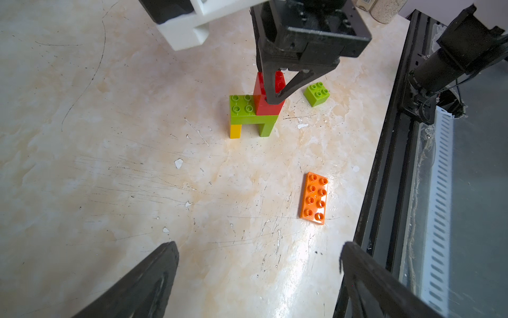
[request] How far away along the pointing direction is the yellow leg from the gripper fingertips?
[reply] 7.3 in
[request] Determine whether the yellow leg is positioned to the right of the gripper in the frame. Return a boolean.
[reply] False
